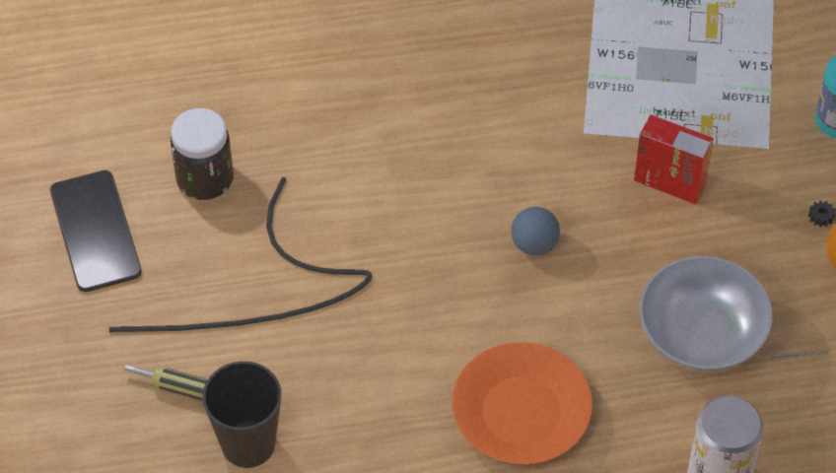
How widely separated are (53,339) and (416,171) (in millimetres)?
448

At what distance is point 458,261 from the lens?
8.735 ft

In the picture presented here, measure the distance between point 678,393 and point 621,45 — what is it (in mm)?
468

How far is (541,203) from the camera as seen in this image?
2705 mm

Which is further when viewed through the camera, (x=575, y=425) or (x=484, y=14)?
(x=484, y=14)

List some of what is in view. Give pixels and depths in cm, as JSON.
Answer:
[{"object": "gear", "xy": [819, 217], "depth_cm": 268.0}, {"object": "cup", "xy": [243, 411], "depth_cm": 253.4}]

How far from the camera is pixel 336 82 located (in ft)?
9.184

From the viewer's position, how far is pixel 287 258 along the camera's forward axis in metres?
2.660

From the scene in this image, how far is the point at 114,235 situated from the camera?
267.4 cm

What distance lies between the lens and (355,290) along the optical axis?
8.647ft

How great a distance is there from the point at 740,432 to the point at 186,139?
2.251 feet

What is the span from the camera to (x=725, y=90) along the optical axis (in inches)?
109.86

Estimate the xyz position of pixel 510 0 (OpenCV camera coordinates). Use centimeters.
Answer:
(10.9, -27.9, 286.5)

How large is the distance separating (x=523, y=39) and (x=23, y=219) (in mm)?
616

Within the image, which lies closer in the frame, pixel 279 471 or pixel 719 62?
pixel 279 471

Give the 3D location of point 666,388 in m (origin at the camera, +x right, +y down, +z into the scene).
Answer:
(0.264, 0.162, 2.573)

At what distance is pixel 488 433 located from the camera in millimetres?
2537

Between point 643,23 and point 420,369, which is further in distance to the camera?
point 643,23
